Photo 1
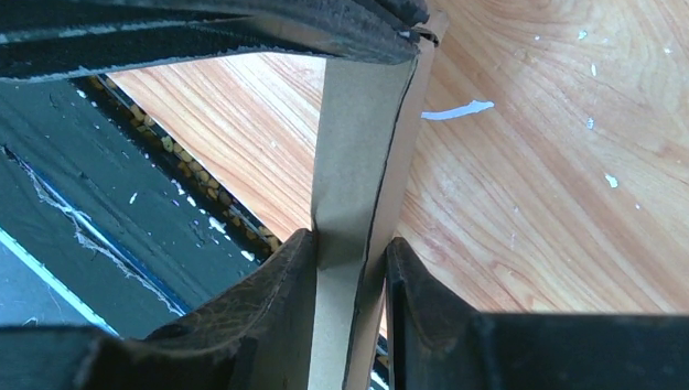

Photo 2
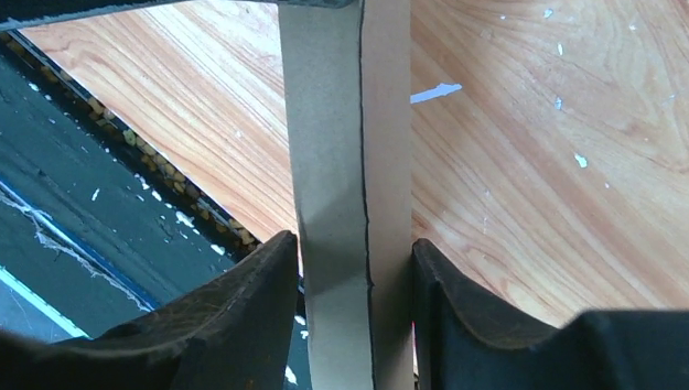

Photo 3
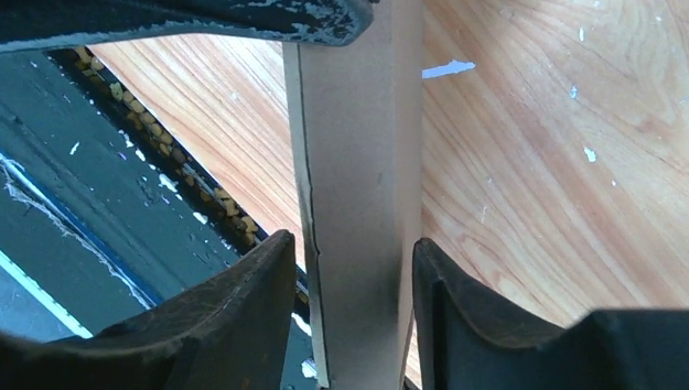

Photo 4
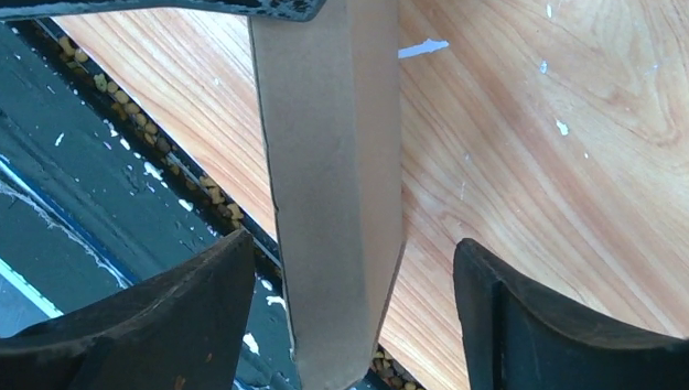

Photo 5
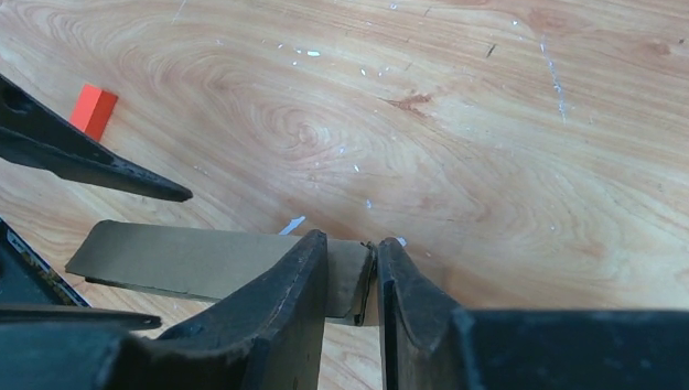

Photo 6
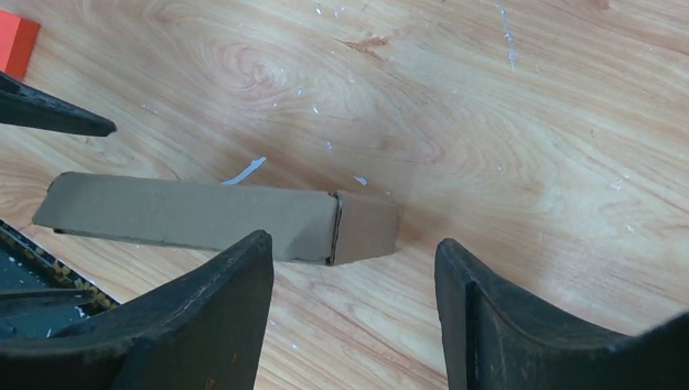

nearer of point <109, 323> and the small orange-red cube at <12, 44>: Point <109, 323>
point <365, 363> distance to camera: 24.7 centimetres
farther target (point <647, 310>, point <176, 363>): Point <647, 310>
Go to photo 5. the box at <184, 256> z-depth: 17.8 centimetres
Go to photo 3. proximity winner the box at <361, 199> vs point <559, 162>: The box at <361, 199>
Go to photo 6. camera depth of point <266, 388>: 26.7 centimetres
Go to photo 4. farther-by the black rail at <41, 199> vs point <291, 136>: 14.4 centimetres
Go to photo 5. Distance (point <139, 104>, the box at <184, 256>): 21.2 centimetres
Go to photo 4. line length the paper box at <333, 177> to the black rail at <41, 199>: 20.9 centimetres
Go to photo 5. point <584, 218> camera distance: 19.3 centimetres
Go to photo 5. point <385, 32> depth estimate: 25.8 centimetres
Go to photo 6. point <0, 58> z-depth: 32.5 centimetres
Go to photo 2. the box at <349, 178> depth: 12.0 centimetres
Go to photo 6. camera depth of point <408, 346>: 23.9 centimetres
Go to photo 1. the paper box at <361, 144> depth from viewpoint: 12.1 centimetres
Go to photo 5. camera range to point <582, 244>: 19.1 centimetres
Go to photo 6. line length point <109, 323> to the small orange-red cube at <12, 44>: 32.4 centimetres
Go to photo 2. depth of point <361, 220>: 12.3 centimetres
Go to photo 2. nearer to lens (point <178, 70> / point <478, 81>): Point <478, 81>
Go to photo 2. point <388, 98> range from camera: 12.0 centimetres
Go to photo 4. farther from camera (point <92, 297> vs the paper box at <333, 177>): Point <92, 297>
